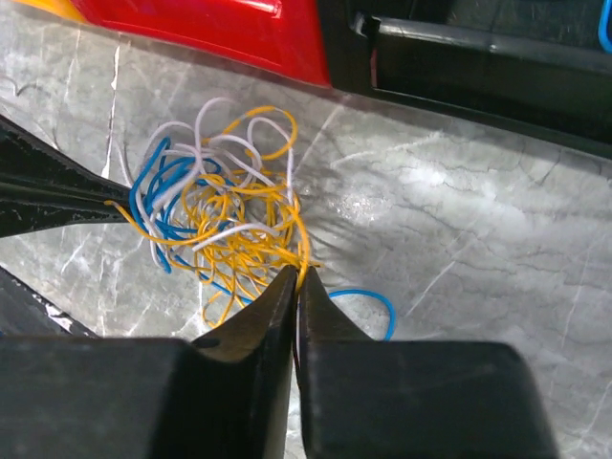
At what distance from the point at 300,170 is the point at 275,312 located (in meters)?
0.087

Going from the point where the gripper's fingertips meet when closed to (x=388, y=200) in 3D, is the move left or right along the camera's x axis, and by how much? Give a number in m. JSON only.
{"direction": "right", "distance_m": 0.036}

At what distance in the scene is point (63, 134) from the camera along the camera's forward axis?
236mm

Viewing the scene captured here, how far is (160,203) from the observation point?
0.153 metres

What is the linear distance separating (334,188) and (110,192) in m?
0.092

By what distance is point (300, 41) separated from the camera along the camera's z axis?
0.111m

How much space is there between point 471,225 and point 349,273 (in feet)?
0.181

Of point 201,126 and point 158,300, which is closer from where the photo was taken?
point 201,126

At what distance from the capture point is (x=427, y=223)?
5.83 inches

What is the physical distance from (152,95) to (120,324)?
15.1 centimetres

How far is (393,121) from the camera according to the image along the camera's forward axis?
146 mm

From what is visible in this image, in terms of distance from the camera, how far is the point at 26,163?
0.394 ft

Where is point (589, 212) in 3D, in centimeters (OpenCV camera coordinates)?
(9.2, -0.5, 12.4)

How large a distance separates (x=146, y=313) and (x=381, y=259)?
0.158 meters

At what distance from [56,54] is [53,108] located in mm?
32

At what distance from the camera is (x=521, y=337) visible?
141 millimetres

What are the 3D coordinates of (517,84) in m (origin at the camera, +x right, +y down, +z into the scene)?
(0.051, -0.036, 0.093)

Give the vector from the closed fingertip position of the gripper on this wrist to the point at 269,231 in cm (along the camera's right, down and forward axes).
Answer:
(-1.3, -1.7, 0.8)

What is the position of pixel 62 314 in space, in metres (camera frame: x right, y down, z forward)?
(-0.186, 0.064, 0.276)

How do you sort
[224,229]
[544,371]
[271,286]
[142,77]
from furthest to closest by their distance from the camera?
[142,77] → [224,229] → [544,371] → [271,286]

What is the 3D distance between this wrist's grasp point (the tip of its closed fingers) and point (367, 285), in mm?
34

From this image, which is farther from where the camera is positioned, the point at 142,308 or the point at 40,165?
the point at 142,308

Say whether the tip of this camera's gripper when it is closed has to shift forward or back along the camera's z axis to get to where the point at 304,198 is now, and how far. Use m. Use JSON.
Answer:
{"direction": "forward", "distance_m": 0.020}

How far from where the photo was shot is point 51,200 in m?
0.130

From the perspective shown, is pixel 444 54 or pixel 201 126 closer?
pixel 444 54

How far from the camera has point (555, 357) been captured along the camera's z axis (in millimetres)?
137

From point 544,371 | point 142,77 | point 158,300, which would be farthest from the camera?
point 158,300
